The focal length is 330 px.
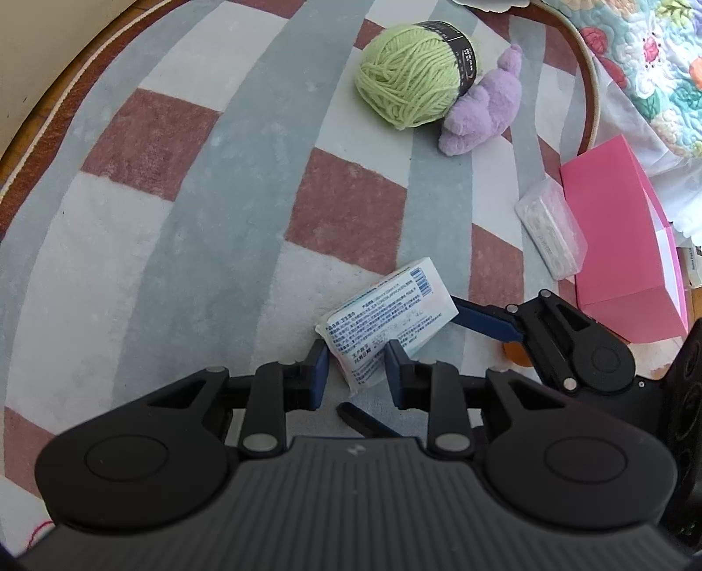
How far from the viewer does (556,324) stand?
161 mm

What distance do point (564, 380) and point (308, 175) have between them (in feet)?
0.604

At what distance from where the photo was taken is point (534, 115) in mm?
374

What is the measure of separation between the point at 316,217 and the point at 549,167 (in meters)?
0.335

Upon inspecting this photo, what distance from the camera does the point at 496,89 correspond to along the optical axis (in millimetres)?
213

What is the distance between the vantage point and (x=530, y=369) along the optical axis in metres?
0.234

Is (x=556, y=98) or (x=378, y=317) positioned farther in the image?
(x=556, y=98)

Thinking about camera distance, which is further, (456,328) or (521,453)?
(456,328)

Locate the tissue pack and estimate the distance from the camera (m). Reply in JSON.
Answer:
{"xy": [386, 321], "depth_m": 0.156}

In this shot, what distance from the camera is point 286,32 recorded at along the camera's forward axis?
0.218m

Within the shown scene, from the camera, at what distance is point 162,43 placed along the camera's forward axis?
16.7 cm

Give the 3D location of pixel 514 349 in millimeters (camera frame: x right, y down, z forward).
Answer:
(118, 58, 212)

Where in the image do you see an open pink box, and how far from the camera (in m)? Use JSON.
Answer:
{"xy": [614, 237], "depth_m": 0.267}

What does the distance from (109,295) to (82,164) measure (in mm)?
79

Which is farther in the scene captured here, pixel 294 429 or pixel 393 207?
pixel 393 207

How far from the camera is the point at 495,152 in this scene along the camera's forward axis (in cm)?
29.4

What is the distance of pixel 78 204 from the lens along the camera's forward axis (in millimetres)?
125

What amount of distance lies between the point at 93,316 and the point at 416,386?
14.6 centimetres

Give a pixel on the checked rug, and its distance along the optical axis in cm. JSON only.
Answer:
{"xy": [184, 211], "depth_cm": 15.3}

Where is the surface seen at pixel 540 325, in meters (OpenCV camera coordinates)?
(0.107, 0.032, 0.163)
